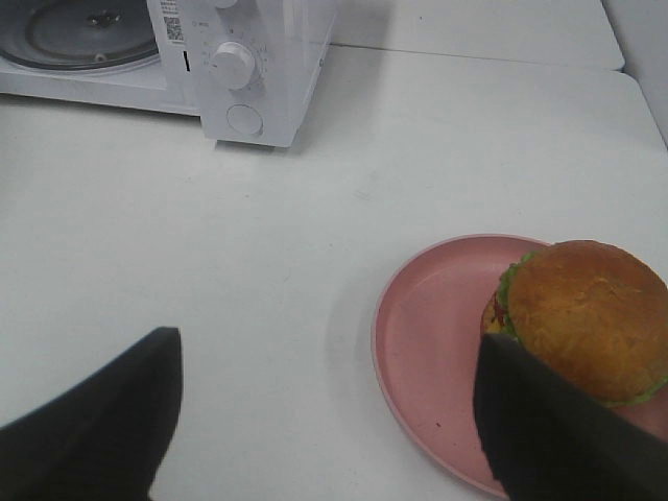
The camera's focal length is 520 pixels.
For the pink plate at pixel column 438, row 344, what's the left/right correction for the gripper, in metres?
right 0.083 m
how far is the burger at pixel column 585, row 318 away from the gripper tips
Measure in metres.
about 0.244 m
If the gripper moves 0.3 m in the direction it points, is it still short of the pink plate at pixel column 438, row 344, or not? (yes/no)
no
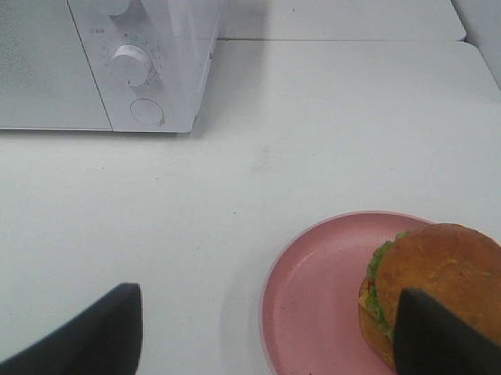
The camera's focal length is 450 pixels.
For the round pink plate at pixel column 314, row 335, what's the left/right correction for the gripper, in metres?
right 0.037 m
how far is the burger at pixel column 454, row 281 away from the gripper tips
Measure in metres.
about 0.196 m
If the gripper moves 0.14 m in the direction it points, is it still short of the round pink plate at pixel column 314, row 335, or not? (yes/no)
yes
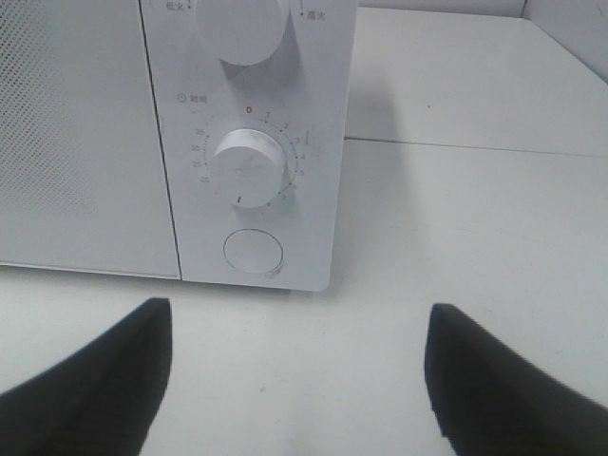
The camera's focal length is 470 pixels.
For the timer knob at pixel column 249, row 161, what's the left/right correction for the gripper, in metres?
left 0.024 m
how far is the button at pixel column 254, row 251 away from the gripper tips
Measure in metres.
about 0.162 m
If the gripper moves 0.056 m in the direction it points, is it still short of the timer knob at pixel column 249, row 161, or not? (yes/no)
yes
